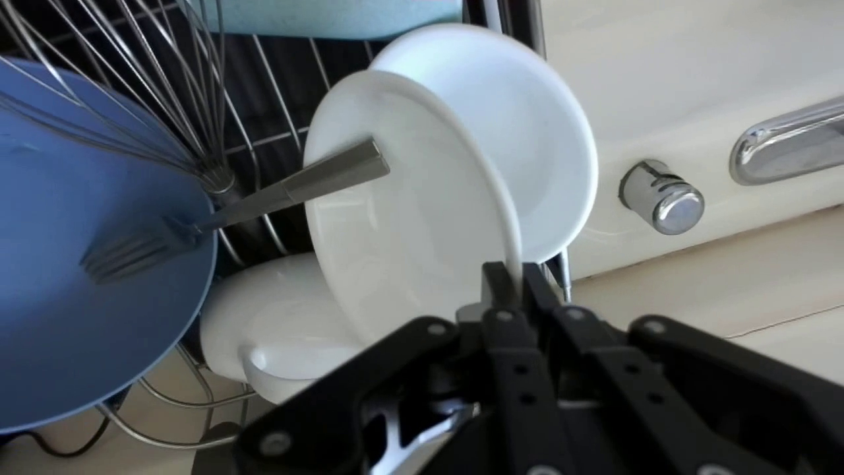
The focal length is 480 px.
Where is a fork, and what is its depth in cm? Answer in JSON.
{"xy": [130, 253], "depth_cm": 28.4}
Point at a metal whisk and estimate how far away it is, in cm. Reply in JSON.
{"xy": [156, 61], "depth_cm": 27.6}
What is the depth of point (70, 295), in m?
0.295
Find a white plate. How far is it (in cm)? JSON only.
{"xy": [499, 86], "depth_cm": 21.1}
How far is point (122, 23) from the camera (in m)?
0.268
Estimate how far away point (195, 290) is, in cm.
27.6
